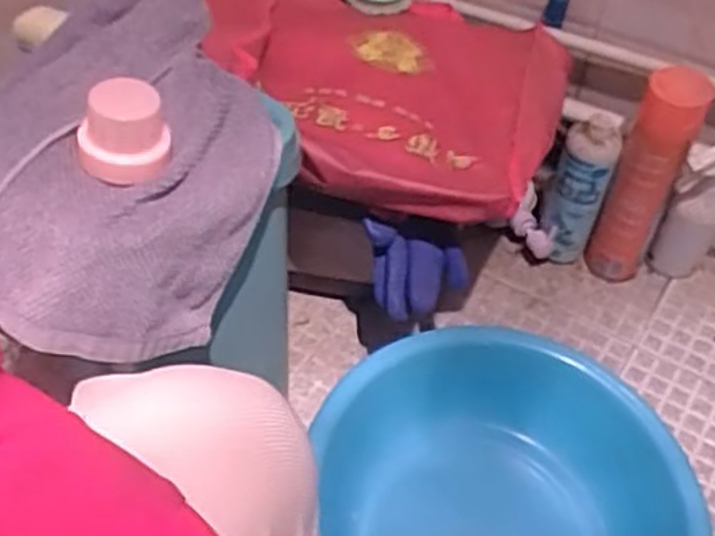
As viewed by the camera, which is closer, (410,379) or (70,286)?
(70,286)

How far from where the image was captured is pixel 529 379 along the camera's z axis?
0.792 meters

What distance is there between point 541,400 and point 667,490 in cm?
13.2

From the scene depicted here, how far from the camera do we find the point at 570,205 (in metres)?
0.956

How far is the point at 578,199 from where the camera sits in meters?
0.950

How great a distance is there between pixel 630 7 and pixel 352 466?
56.2cm

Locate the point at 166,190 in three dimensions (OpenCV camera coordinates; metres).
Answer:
(-0.128, -0.052, 0.554)

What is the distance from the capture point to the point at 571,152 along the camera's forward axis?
0.904 m

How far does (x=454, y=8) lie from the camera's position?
0.970 meters

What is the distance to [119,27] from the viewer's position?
23.53 inches

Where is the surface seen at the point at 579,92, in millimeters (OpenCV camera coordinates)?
(258, -204, 981)

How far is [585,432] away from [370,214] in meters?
0.286

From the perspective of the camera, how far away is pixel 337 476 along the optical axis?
78.6cm

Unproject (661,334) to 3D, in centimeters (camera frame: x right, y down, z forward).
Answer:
(34.9, 7.6, 97.1)

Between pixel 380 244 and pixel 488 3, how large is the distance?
0.361 metres

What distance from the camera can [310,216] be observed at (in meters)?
0.832

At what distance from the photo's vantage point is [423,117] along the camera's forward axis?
79.9 cm

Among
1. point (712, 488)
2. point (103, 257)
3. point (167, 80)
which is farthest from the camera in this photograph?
point (712, 488)

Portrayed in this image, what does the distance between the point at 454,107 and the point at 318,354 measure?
0.317 metres

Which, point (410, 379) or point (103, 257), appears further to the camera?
point (410, 379)

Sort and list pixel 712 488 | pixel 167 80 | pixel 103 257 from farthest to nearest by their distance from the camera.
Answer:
1. pixel 712 488
2. pixel 167 80
3. pixel 103 257

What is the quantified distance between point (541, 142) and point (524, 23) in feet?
0.587
